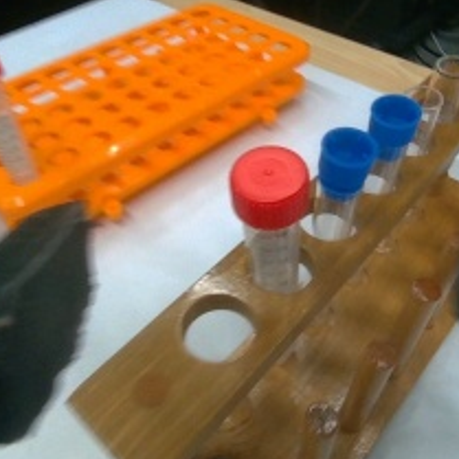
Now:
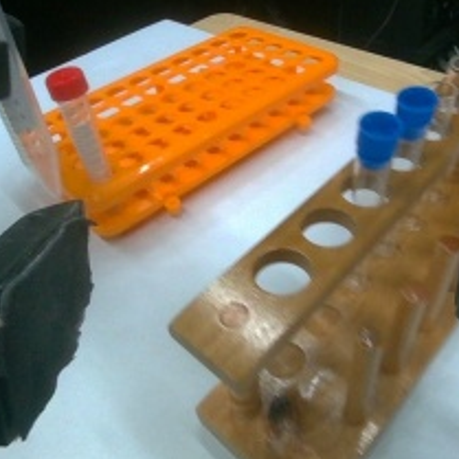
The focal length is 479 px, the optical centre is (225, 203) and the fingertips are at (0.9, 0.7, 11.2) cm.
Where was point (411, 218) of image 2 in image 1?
[384, 237]
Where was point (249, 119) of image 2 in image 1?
[207, 112]
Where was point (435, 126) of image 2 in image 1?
[416, 139]
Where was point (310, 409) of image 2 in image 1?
out of view
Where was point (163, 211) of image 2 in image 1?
[102, 217]
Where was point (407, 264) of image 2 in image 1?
[375, 293]
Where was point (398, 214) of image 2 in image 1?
[367, 248]
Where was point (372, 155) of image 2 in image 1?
[338, 184]
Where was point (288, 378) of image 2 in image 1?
[233, 432]
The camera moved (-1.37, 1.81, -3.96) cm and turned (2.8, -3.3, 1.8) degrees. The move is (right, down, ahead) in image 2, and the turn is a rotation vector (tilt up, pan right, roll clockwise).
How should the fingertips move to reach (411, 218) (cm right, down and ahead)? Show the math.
In image 1: (384, 237)
Lens distortion: small
With the camera's turn undone = (384, 237) rotated by (-2.8, 3.3, -1.8) degrees = (417, 256)
Parallax in y = 256 - 218 = 38 px
Pixels from centre = 256 - 203 = 53 px
Depth = (focal length × move down - pixels from centre × move ahead) / parallax = (479 × 1.81 - 53 × (-3.96)) / 38 = (866.99 - (-209.88)) / 38 = 1076.87 / 38 = 28.3 cm
Right of the camera = (x - centre x) × depth / focal length = (411 - 225) × 28.3 / 479 = 11.0 cm
Down from the camera = (y - centre y) × depth / focal length = (218 - 203) × 28.3 / 479 = 0.9 cm
Offset = (right, down, depth) - fingertips = (11.0, 0.9, 28.3) - (0.9, 0.7, 11.2) = (10.1, 0.2, 17.1) cm
Would closing now pinch that exact spot? no
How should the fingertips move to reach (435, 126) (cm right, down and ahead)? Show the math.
In image 1: (416, 139)
Lens distortion: small
With the camera's turn undone = (416, 139) rotated by (-2.8, 3.3, -1.8) degrees = (446, 155)
Parallax in y = 155 - 126 = 29 px
Pixels from centre = 155 - 203 = -48 px
Depth = (focal length × move down - pixels from centre × move ahead) / parallax = (479 × 1.81 - (-48) × (-3.96)) / 29 = (866.99 - 190.08) / 29 = 676.91 / 29 = 23.3 cm
Right of the camera = (x - centre x) × depth / focal length = (435 - 225) × 23.3 / 479 = 10.2 cm
Down from the camera = (y - centre y) × depth / focal length = (126 - 203) × 23.3 / 479 = -3.7 cm
Offset = (right, down, depth) - fingertips = (10.2, -3.7, 23.3) - (0.9, 0.7, 11.2) = (9.3, -4.4, 12.1) cm
Would closing now pinch that exact spot? no
